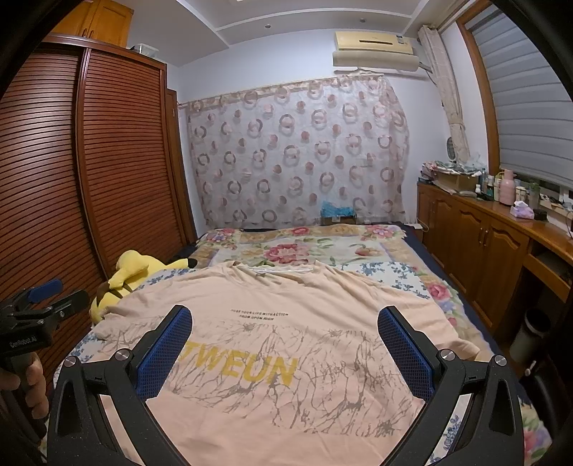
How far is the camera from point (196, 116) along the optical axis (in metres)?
1.935

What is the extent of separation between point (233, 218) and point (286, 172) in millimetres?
738

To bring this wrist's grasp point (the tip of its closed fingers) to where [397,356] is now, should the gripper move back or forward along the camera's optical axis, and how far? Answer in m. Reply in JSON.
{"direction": "back", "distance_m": 0.044}

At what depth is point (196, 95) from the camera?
1837 mm

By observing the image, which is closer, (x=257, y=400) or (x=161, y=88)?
(x=257, y=400)

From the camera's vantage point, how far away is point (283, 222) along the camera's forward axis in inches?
87.69

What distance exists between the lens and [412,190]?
6.167 ft

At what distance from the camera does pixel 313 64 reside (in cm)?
157.9

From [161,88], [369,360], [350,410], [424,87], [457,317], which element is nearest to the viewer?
[350,410]

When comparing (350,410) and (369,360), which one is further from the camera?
(369,360)

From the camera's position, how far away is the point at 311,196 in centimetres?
209.0

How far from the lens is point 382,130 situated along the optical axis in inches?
67.84

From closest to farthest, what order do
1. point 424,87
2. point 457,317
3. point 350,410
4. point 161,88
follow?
point 350,410 → point 457,317 → point 161,88 → point 424,87

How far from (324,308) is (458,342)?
21.4cm

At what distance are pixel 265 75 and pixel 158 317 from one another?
7.307ft

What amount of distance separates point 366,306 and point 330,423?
0.205 m

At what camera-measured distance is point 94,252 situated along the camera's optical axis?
71.9 cm

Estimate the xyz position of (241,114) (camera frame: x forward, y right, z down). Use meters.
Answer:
(1.878, -0.438, -1.293)

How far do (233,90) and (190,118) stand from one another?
559 millimetres

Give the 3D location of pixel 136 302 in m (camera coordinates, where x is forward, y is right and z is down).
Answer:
(0.411, -0.338, 0.126)

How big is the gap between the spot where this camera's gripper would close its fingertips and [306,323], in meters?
0.209

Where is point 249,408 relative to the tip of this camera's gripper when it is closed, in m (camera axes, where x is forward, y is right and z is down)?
(0.060, -0.040, 0.134)

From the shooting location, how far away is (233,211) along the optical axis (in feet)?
7.459

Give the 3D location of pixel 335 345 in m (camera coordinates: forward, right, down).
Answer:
(0.269, 0.064, 0.129)

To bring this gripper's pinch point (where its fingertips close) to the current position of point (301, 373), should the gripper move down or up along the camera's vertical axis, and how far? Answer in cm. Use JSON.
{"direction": "down", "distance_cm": 11.2}

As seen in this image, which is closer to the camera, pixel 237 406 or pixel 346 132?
pixel 237 406

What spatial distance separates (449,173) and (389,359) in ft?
5.204
